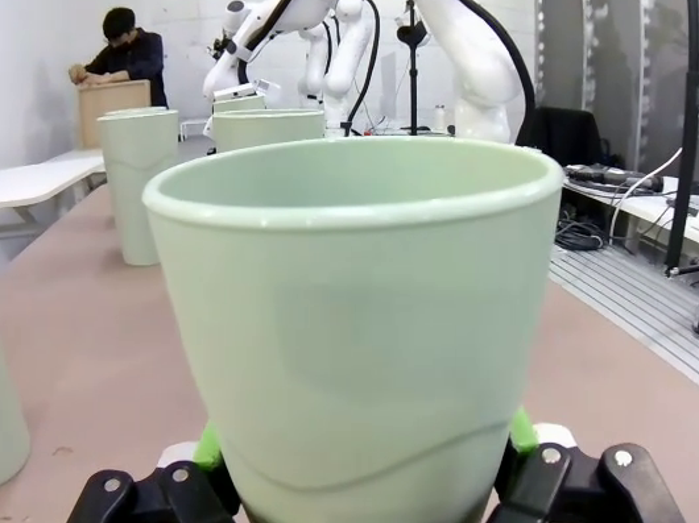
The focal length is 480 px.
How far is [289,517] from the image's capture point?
0.289ft

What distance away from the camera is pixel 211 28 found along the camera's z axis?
3238 mm

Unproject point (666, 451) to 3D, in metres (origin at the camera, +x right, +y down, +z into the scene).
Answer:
(0.184, 0.110, 0.220)

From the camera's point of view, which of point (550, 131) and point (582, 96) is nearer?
point (550, 131)

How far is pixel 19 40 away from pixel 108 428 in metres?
2.621

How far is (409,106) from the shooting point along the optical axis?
3133mm

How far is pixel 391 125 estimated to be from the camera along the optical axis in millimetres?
3012

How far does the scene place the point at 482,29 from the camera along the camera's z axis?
0.770 meters

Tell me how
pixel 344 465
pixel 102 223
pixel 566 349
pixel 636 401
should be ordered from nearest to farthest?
1. pixel 344 465
2. pixel 636 401
3. pixel 566 349
4. pixel 102 223

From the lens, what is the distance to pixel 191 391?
28.5 centimetres

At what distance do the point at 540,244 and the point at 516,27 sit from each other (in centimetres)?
445.2

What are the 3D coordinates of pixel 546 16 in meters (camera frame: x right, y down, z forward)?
(1.791, -2.182, 3.660)

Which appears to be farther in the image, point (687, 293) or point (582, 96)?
point (582, 96)

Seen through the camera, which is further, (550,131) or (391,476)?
(550,131)

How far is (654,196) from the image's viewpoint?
1.031 meters

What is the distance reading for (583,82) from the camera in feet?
11.251

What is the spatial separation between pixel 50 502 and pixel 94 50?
3681 mm

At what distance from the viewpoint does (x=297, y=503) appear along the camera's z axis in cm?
8.4

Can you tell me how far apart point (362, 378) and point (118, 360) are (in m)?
0.300

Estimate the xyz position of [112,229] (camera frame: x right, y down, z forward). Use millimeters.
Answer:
(-327, -43, 607)

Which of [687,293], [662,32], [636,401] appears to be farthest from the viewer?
[662,32]

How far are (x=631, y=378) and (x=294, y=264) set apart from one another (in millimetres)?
320

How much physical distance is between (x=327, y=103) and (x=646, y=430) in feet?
6.489
